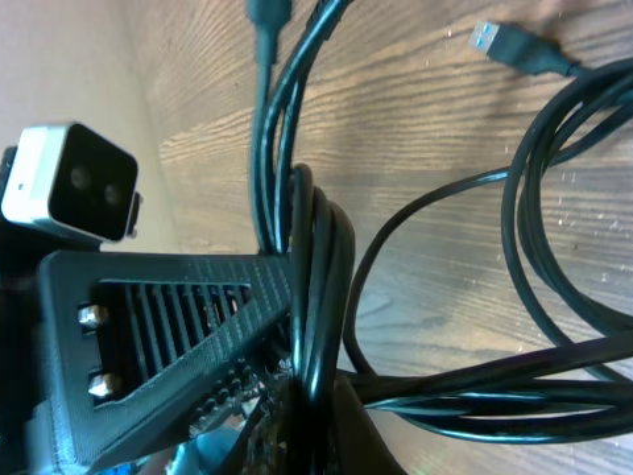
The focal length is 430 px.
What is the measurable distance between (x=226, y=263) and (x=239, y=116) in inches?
13.50

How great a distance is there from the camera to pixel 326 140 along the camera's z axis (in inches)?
12.81

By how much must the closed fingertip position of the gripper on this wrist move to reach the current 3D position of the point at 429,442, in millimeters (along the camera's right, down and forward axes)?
(82, 117, 218)

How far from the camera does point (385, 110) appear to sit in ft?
0.864

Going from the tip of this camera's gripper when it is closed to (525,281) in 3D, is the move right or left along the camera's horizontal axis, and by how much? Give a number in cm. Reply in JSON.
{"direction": "right", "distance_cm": 9.7}

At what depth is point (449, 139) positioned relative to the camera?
0.229 m

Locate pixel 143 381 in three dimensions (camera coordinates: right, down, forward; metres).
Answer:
(-0.052, 0.043, 0.128)

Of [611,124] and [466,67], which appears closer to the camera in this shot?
[611,124]

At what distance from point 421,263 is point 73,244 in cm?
19.3

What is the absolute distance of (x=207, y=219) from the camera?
2.069 feet

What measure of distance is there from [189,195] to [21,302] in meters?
0.575

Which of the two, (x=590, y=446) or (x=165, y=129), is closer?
(x=590, y=446)

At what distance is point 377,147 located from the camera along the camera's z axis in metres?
0.278

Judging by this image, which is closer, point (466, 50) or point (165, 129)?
point (466, 50)

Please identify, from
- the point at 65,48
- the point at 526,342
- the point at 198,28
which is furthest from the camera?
the point at 65,48

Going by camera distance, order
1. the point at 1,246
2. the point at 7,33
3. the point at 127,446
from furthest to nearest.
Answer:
the point at 7,33 > the point at 1,246 > the point at 127,446

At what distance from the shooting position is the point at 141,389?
0.119 meters

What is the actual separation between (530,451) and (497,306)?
0.279 feet

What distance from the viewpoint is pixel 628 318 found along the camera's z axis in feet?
0.544

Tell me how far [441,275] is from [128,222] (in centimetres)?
17.7

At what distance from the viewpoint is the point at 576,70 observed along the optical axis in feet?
0.546

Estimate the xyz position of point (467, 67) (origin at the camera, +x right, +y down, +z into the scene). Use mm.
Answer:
(74, -84, 208)

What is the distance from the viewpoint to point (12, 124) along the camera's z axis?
26.41 inches

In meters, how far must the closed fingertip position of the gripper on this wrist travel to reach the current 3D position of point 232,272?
0.053

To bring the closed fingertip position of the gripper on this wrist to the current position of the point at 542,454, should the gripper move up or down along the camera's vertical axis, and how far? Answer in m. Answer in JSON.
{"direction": "down", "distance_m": 0.084}

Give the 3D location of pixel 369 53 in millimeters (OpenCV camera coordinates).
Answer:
(33, -113, 262)
